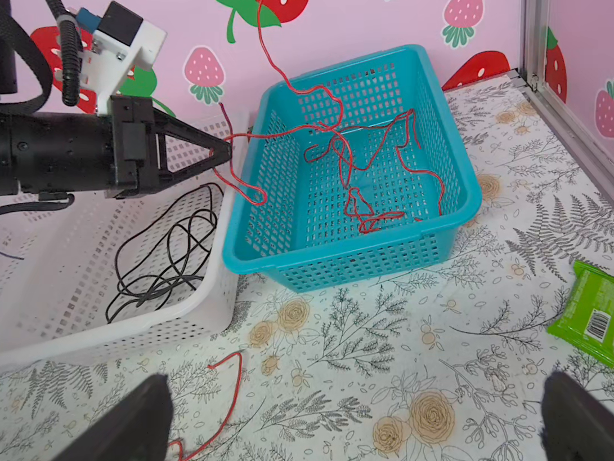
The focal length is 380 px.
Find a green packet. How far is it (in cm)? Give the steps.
Location: (601, 293)
Edges: (580, 349), (610, 275)
Apparent size = √((610 - 580)² + (349 - 275)²) = 80 px
Real size ≈ 7.4 cm
Distance = focal length · real size / apparent size = 380 · 7.4 / 80 = 35.1 cm
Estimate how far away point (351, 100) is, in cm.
62.9
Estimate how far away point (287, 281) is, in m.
0.417
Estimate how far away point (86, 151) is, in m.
0.269
